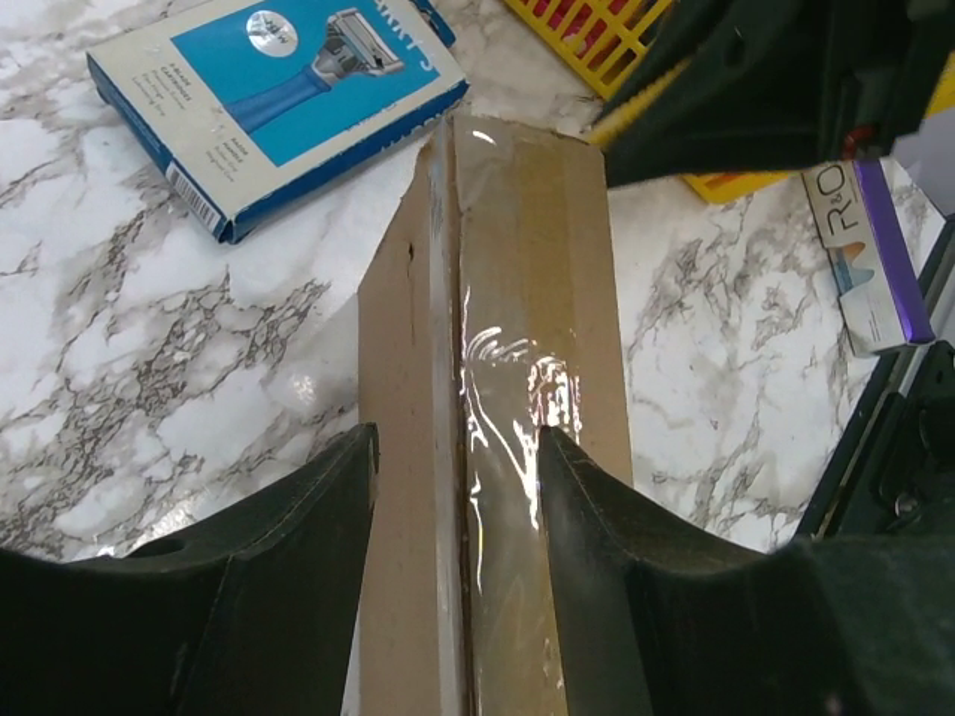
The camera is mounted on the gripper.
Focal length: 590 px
**Question:** Would you say the box seen at (254, 100) is less than 600 mm from the gripper's fingertips?
**Answer:** yes

